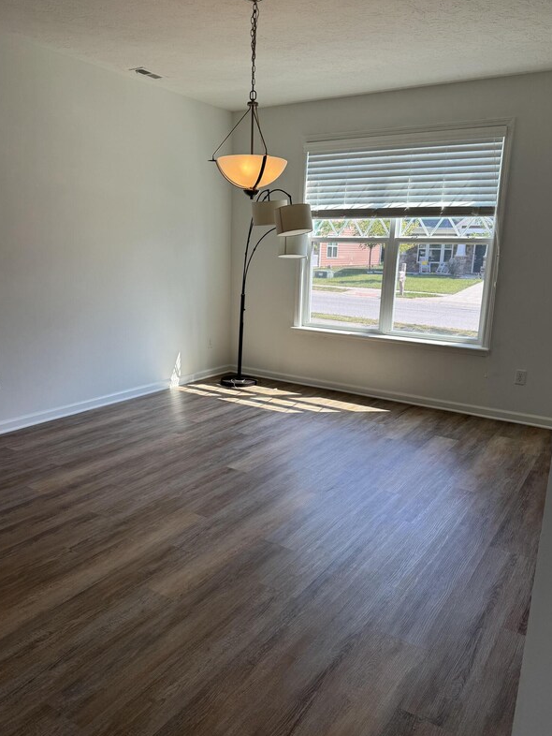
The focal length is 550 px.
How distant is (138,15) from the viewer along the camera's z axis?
329 centimetres

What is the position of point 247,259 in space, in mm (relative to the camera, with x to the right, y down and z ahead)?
(-308, -1164, 5937)

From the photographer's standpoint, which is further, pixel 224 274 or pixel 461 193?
pixel 224 274

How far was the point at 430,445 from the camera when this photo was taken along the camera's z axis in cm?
408

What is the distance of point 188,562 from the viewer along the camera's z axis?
2.46 m

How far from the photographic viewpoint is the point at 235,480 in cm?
334

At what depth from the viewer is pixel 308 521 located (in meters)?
2.88

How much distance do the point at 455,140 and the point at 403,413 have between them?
2325mm

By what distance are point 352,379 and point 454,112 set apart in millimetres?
2499

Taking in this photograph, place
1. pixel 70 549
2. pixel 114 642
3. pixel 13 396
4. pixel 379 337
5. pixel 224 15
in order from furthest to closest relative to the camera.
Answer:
pixel 379 337, pixel 13 396, pixel 224 15, pixel 70 549, pixel 114 642

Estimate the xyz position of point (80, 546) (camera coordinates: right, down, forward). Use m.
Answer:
(-0.92, 0.84, 2.57)

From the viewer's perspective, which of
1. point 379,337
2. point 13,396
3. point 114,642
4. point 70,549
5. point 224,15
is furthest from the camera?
point 379,337

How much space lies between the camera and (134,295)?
195 inches

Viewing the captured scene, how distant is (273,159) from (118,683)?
2.46 metres

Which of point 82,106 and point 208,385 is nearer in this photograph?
point 82,106

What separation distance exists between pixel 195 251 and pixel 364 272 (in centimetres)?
171

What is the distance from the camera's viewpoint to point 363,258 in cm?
523

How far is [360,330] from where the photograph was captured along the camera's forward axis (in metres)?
5.38

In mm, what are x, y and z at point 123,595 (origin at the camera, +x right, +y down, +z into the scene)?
(-616, 919, 2210)

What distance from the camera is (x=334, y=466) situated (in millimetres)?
3609

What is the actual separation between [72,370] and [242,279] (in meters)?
2.21

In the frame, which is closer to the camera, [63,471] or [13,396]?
[63,471]

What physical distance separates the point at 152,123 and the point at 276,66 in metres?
1.30
